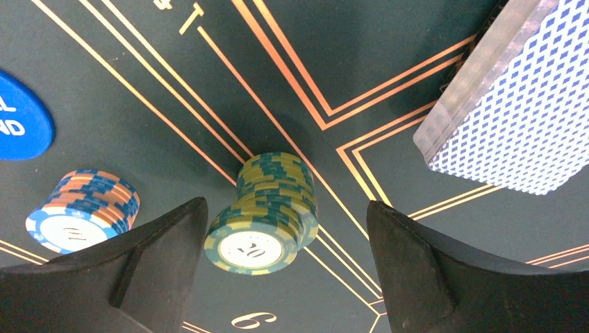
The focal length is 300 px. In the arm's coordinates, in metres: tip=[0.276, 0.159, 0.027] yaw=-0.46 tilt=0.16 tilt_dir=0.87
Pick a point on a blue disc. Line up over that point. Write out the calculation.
Blue disc: pixel (27, 130)
Spot straight below the gripper: (286, 202)
Offset right in the image ≈ -0.111 m
Offset up in the image ≈ 0.038 m
Image right, in the arm's axes = (cos(yaw), sin(yaw)) = (cos(-0.46), sin(-0.46)) = (0.896, -0.444)
Image up, in the arm's axes = (-sin(yaw), cos(yaw)) = (0.444, 0.896)
Move = offset right × image right + offset up × image up = -0.111 × (0.896, -0.444) + 0.038 × (0.444, 0.896) = (-0.083, 0.083) m
Target = tip + move = (0.276, 0.159) + (-0.083, 0.083) = (0.193, 0.242) m
Length of the move = √((-0.083)² + 0.083²) = 0.117 m
Lined up before the move (within 0.02 m)? 0.117 ≥ 0.02, so no
